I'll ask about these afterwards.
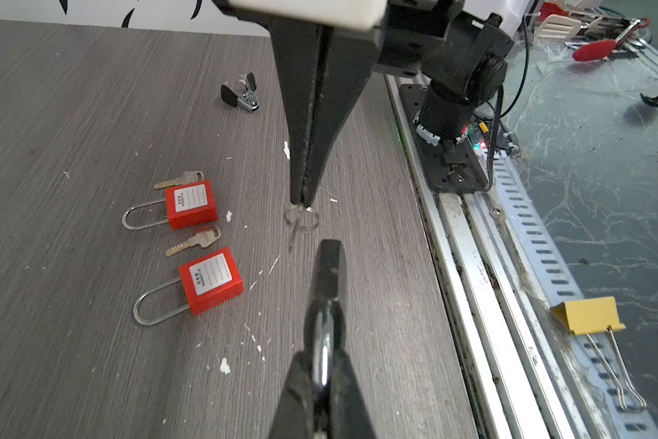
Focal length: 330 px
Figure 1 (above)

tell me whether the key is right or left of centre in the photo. left
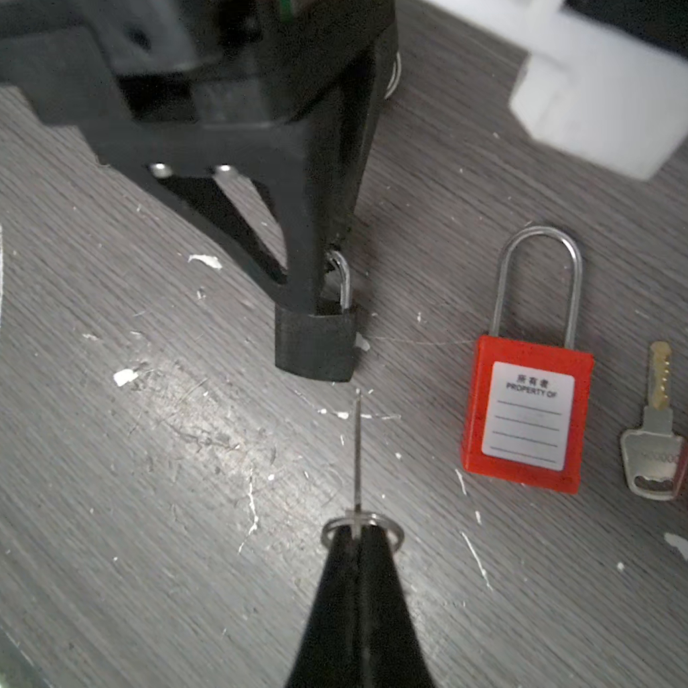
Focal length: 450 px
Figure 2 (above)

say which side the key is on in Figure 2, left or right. right
